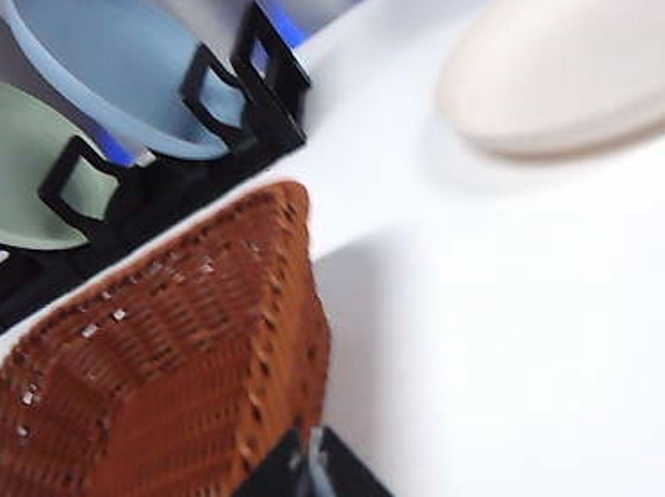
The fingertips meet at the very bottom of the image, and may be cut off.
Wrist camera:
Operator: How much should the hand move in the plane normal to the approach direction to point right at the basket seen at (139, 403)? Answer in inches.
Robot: Left 3.5 inches and down 5.2 inches
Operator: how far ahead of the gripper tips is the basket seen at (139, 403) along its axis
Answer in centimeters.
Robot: ~26.4 centimeters
